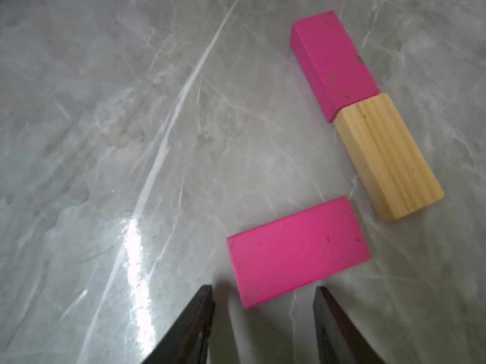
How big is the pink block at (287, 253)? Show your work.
Physical span ≈ 6.0 cm
Opposite edges: (235, 274), (358, 225)
Span in the image = √((358 - 235)² + (274 - 225)²) = 132 px
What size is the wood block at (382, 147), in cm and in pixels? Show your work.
Physical span ≈ 5.9 cm
Opposite edges: (360, 101), (414, 211)
Span in the image = √((414 - 360)² + (211 - 101)²) = 123 px
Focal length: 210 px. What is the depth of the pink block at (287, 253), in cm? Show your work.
Depth = focal length × physical span / span in the image = 210 × 6.0 / 132 = 9.5 cm
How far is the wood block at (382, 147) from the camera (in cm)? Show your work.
Depth = focal length × physical span / span in the image = 210 × 5.9 / 123 = 10.1 cm
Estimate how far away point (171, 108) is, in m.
0.12
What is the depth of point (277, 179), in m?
0.12
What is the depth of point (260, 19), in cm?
14.3
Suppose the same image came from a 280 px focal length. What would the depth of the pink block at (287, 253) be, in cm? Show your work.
Depth = focal length × physical span / span in the image = 280 × 6.0 / 132 = 12.7 cm
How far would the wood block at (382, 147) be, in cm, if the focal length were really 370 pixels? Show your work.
Depth = focal length × physical span / span in the image = 370 × 5.9 / 123 = 17.7 cm
